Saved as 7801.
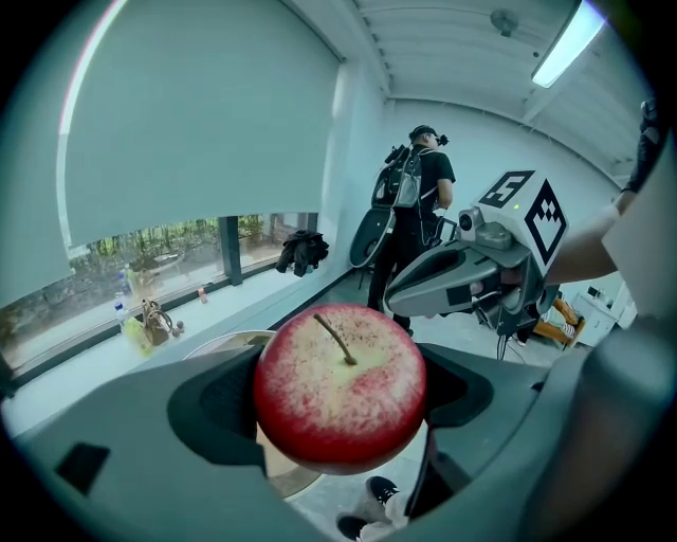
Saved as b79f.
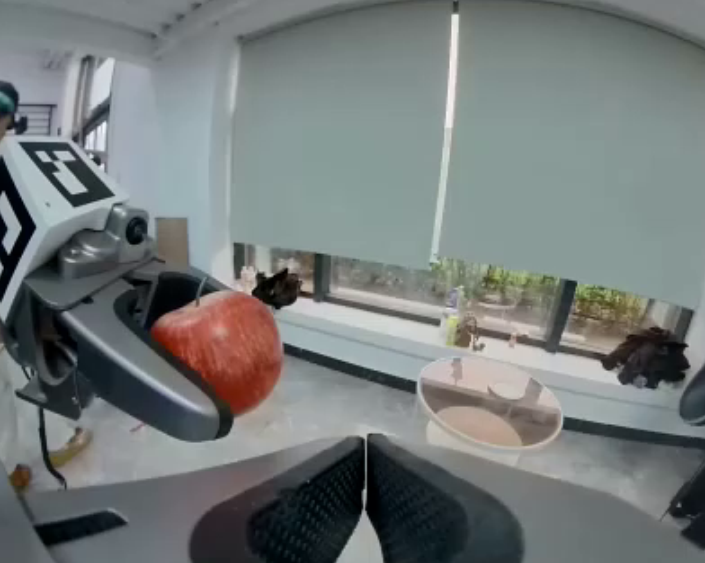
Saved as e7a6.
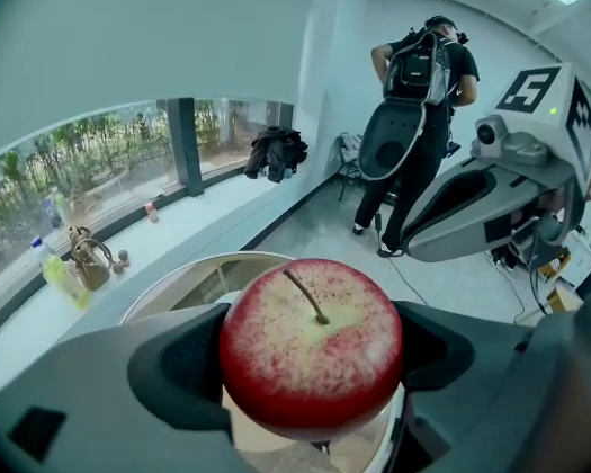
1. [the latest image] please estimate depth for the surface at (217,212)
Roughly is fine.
Roughly 0.8 meters
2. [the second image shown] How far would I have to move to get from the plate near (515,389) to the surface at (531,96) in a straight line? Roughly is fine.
Roughly 1.7 meters
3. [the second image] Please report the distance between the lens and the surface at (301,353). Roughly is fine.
Roughly 2.1 meters
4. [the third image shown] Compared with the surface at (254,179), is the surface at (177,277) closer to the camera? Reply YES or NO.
YES
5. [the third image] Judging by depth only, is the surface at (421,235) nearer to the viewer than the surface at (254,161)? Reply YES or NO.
YES
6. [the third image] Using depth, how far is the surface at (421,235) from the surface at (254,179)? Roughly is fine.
Roughly 1.2 meters
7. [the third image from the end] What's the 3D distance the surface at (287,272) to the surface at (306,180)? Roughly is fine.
Roughly 0.9 meters
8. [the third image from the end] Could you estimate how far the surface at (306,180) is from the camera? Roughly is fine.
Roughly 1.4 meters
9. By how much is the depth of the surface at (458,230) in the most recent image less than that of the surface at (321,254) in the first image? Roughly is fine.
1.6 meters
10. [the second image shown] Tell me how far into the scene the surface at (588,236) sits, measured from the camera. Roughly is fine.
Roughly 1.3 meters
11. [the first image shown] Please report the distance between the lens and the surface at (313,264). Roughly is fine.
Roughly 1.5 meters
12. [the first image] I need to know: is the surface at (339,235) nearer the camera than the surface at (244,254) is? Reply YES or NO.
NO
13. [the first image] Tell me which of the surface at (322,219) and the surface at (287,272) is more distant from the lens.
The surface at (322,219)
